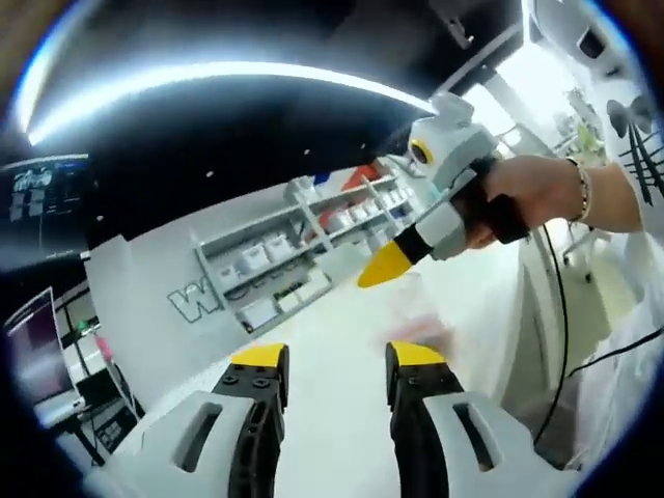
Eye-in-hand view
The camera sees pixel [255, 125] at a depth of 2.25 m.
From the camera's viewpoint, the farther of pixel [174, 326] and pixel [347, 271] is pixel [174, 326].
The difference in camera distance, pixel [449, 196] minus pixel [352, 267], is -1.66 m.
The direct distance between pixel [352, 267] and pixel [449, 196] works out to 1.68 m.
